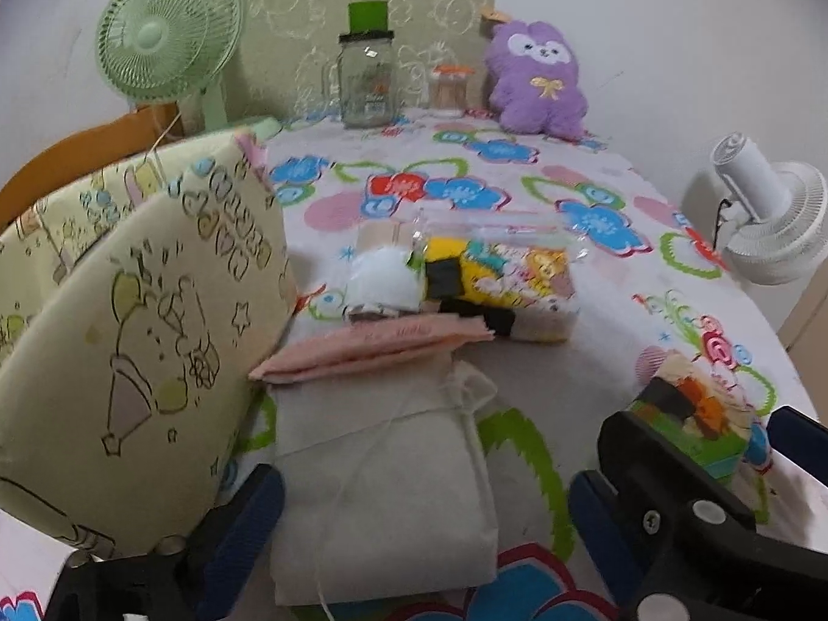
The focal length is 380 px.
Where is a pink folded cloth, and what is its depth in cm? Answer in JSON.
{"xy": [371, 347], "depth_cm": 13.8}
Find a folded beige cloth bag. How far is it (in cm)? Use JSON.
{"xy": [384, 487], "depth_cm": 10.9}
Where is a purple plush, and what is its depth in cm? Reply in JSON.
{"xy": [536, 82], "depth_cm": 37.3}
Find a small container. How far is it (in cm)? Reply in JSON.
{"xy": [449, 85], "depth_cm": 42.1}
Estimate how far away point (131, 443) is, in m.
0.072
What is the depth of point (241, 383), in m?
0.129
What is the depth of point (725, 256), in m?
0.523
